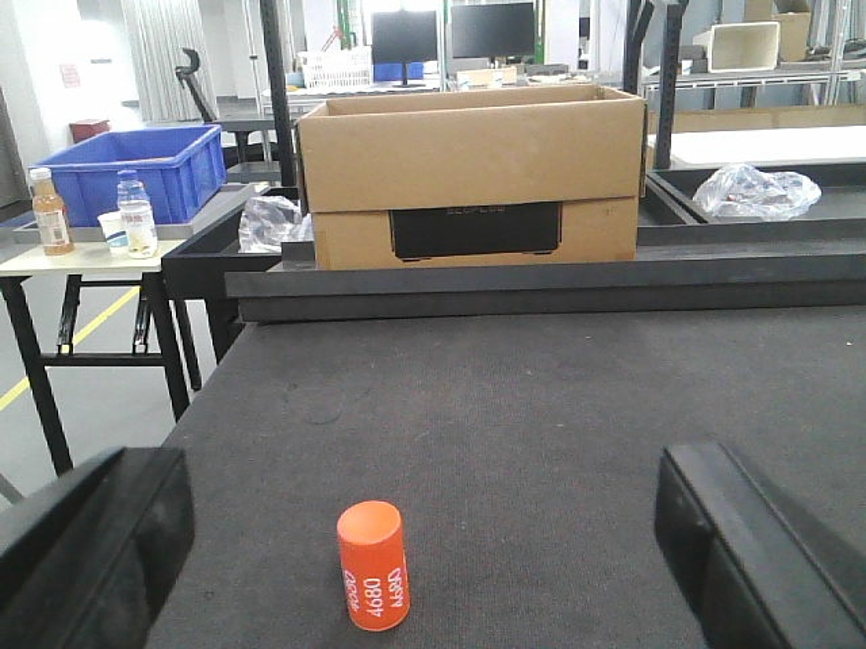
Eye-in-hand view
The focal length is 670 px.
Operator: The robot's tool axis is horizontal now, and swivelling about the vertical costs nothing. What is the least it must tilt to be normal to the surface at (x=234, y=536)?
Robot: 90°.
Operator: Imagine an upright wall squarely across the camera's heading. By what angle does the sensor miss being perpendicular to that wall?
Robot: 65°.
